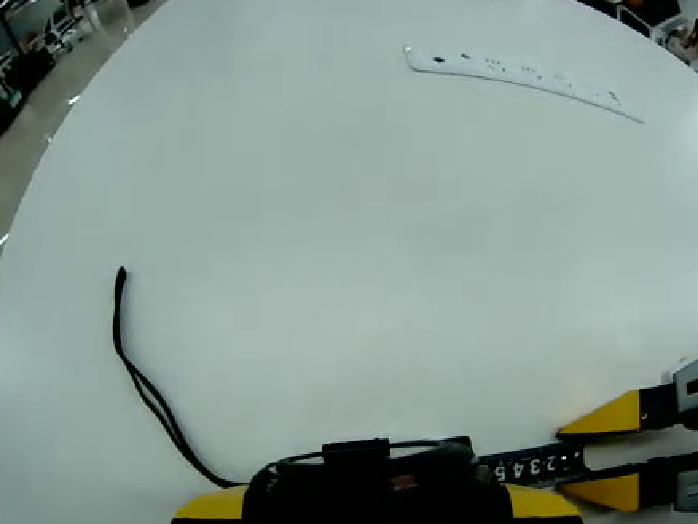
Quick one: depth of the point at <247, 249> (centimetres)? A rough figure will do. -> 21cm
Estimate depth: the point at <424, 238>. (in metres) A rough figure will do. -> 0.20m
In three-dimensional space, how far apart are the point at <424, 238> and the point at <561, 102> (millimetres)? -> 237mm
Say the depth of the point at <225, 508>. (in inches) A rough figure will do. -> 3in
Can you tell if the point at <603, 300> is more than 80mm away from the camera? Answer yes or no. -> yes
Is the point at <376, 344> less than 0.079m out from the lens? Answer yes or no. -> no
